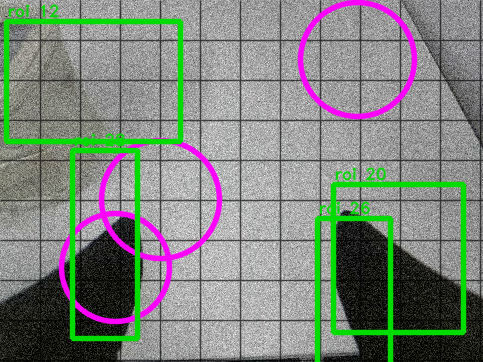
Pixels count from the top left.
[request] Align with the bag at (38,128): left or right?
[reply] left
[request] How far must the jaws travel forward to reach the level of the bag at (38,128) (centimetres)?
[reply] 19.5
